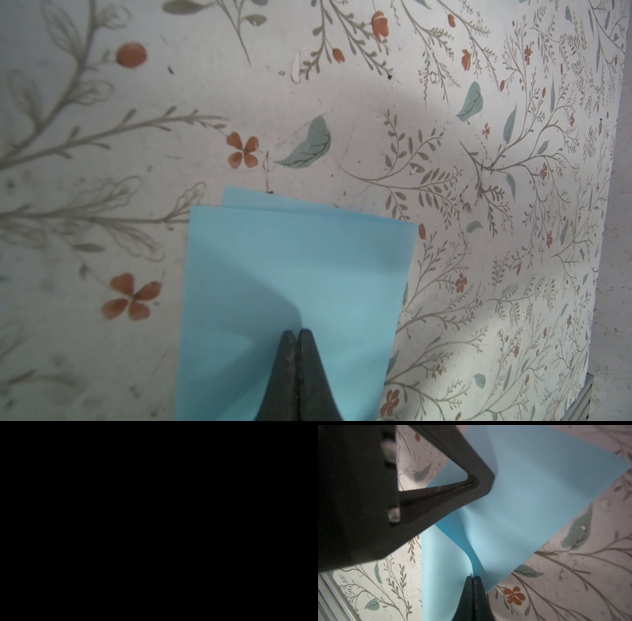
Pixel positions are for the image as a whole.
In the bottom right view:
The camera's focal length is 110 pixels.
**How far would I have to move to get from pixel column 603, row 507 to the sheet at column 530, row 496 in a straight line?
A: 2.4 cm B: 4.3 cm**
B

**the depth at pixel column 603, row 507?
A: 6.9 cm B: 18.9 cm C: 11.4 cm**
A

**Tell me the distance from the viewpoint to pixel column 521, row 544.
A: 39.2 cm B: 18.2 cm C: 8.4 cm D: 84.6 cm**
C

